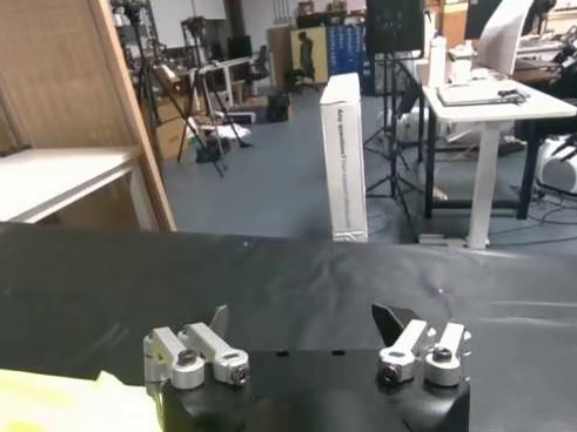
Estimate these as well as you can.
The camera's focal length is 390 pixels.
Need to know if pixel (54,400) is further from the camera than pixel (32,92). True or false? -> false
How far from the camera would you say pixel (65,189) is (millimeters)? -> 1040
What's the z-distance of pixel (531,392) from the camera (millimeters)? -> 321
